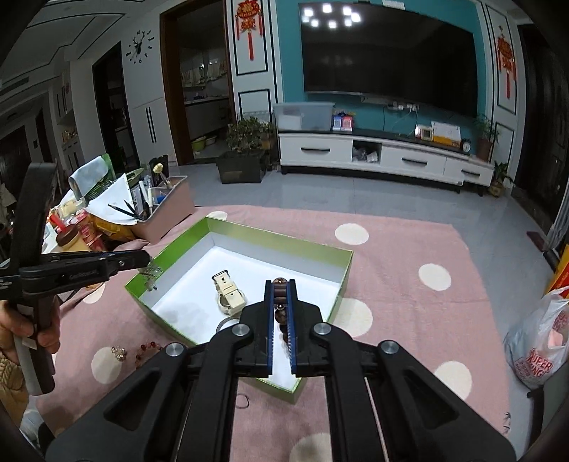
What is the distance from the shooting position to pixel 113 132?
272.8 centimetres

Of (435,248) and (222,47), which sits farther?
(222,47)

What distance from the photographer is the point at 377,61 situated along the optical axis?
1301 millimetres

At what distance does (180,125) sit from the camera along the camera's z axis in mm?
2325

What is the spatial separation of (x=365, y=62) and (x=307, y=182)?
1.22 meters

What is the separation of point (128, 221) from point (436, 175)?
6.702 ft

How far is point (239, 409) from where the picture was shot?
18.9 cm

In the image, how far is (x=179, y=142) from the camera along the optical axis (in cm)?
238.9

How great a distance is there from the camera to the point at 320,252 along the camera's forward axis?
1.055 feet

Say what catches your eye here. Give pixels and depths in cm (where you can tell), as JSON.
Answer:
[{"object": "cream watch", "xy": [229, 295], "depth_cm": 27.2}, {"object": "brown bead bracelet", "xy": [280, 314]}, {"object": "plastic bag", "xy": [544, 341]}]

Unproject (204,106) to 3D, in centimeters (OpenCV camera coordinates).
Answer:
(-119.8, -194.5, 286.9)

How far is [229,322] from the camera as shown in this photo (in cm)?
29.2

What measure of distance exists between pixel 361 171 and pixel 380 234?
147.3cm

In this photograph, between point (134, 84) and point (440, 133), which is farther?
point (134, 84)

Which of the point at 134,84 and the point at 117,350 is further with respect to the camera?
the point at 134,84

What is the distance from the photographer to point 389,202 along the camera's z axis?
144.4cm

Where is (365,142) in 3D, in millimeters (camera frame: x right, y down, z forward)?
(705, -741, 1635)

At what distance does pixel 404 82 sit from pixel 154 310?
7.052ft
